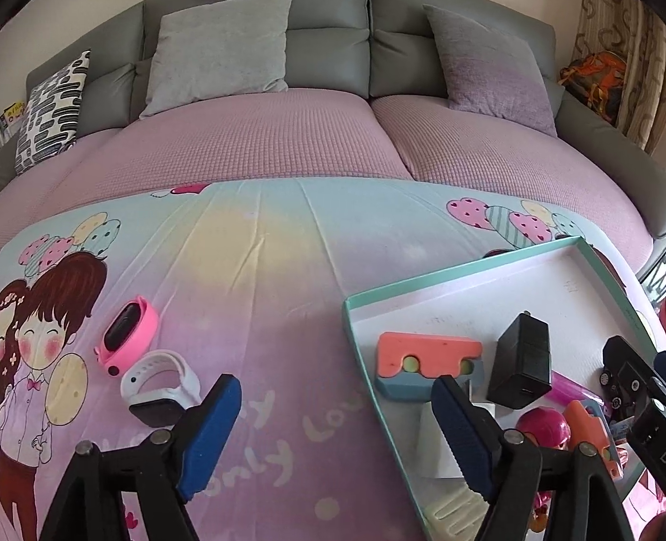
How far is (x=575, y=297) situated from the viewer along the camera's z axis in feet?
0.709

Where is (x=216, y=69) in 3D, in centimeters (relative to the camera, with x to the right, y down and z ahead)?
(-28.8, -51.5, 55.5)

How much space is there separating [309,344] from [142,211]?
263 mm

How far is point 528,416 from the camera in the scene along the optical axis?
12.6 centimetres

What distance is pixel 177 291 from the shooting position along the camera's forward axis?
213mm

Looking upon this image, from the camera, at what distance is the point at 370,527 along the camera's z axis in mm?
111

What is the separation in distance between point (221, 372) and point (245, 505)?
0.089 m

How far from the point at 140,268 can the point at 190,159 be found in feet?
0.756

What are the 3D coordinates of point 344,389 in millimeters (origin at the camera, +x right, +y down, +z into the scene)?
(7, 74, 169)

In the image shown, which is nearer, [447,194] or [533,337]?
[533,337]

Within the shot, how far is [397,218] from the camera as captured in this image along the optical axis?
27.7 cm

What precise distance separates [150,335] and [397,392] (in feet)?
0.549

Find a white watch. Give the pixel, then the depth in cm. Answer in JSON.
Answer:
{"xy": [162, 393], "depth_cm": 13.3}

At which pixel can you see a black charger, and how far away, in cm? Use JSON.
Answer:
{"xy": [521, 362], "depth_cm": 13.5}

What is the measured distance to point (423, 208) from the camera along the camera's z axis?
0.958ft

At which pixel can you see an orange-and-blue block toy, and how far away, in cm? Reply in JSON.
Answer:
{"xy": [424, 360], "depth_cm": 15.9}

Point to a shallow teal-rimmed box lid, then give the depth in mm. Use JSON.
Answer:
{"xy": [436, 277], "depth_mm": 196}

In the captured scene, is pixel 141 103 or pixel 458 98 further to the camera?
pixel 141 103

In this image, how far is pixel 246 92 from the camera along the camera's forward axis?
604 millimetres

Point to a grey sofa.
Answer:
[326, 35]

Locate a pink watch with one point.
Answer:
(127, 333)

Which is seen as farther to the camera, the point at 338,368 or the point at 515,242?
the point at 515,242

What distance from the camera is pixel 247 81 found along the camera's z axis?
0.588 metres
